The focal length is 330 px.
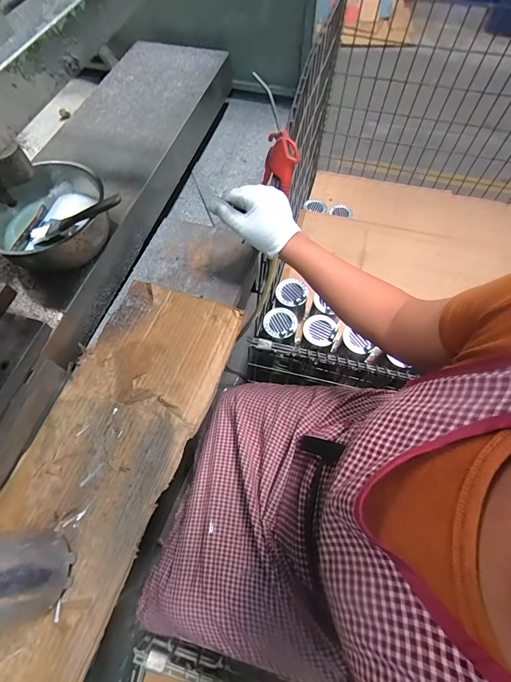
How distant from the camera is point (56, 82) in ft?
1.017

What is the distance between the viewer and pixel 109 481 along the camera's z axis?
17.37 inches

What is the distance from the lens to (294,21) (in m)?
0.745

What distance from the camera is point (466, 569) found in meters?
0.208

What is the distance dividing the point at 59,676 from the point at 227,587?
24.2 cm

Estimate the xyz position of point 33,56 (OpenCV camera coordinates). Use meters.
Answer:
(-0.188, -0.242, 0.283)

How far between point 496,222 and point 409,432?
1279mm

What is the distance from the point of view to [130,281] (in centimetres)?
58.4

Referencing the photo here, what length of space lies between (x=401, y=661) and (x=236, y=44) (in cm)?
115.2

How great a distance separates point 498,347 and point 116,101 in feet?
2.879

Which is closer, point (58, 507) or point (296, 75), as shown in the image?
point (58, 507)

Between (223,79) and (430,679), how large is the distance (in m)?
1.174

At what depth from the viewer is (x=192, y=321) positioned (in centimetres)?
54.0

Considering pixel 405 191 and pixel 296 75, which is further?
pixel 405 191

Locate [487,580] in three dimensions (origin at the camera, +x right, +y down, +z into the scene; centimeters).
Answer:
(13.9, 14.3, 19.9)

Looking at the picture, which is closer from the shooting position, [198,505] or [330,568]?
[330,568]

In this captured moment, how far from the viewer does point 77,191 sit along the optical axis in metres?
0.574

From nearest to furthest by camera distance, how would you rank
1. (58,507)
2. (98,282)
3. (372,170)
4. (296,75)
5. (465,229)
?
1. (58,507)
2. (98,282)
3. (296,75)
4. (465,229)
5. (372,170)

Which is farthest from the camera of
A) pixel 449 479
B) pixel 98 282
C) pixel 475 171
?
pixel 475 171

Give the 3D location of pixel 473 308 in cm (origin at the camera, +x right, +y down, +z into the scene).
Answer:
(19.8, -2.9, 30.2)

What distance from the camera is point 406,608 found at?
0.225 metres

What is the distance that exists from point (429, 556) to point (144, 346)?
0.439 metres

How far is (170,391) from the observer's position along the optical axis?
0.488 metres
